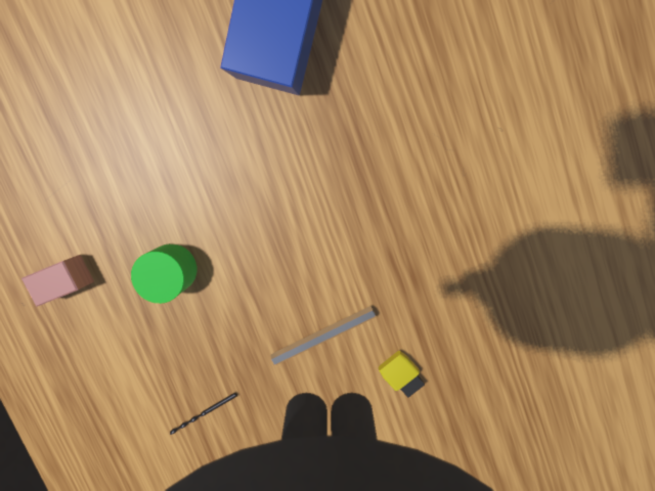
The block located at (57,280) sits 0.32 metres from the camera.
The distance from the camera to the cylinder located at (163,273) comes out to 0.31 metres.
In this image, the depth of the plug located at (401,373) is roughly 0.33 metres.
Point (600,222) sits 0.31 metres from the camera.
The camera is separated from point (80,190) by 0.33 metres.
